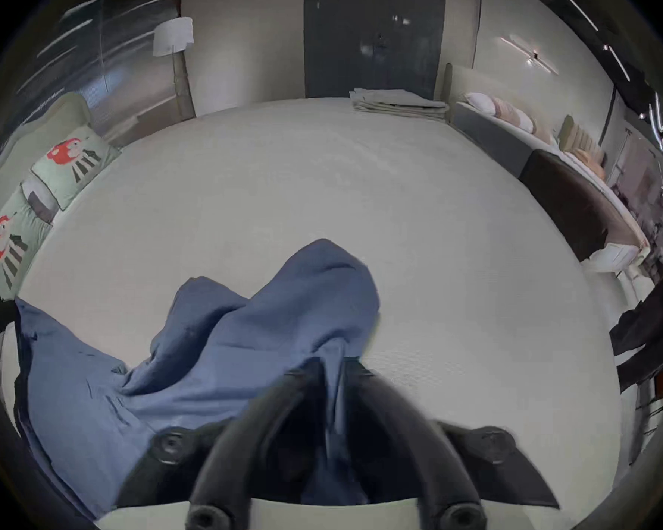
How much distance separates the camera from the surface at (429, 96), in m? 1.766 m
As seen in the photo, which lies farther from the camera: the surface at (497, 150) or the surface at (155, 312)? The surface at (497, 150)
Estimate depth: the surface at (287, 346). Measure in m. 0.113 m
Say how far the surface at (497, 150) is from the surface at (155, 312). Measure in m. 1.949 m
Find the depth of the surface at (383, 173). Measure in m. 0.261 m
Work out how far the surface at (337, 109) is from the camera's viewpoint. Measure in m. 0.534 m
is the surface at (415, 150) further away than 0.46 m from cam No
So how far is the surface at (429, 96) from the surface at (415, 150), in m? 2.469 m
